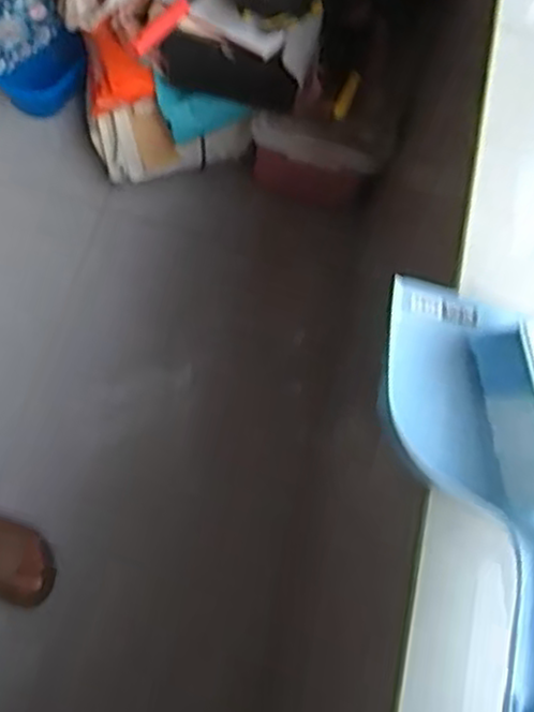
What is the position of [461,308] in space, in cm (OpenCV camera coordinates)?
(15.1, -4.5, 64.3)

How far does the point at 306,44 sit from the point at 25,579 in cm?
87.8

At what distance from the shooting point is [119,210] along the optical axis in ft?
4.361

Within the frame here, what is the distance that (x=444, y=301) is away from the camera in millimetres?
644

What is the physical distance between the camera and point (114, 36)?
115.7 centimetres

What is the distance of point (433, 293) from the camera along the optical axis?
645 mm

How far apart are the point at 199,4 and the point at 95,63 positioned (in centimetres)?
22.5

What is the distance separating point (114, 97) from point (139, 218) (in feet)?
0.770

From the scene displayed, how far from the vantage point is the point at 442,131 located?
118.4 cm

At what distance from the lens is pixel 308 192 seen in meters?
1.343

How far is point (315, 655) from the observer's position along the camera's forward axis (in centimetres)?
166.0

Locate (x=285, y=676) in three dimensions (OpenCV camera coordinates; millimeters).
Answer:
(19, 609, 1626)

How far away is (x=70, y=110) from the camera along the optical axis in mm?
1349

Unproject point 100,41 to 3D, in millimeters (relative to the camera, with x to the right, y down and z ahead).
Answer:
(-275, -523, 1163)

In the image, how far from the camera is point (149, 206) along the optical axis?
4.417 ft
